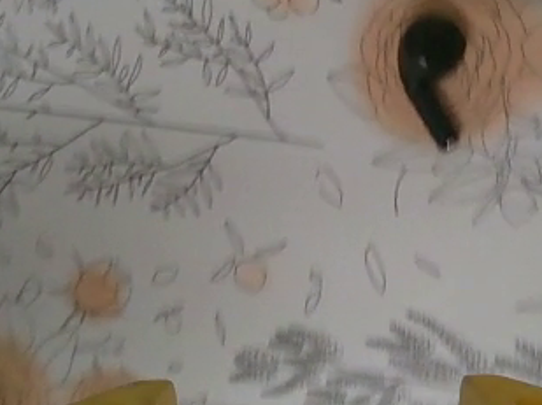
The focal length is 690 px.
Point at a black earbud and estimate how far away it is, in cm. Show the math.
Location: (432, 44)
Edges: (426, 125), (434, 15)
Span in pixels = sqrt((434 - 426)**2 + (125 - 15)**2) = 110 px
Real span ~ 2.7 cm
Distance = focal length * real span / span in pixels = 690 * 2.7 / 110 = 16.9 cm
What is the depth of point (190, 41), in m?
0.187
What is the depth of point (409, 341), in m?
0.182
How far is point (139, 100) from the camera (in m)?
0.192
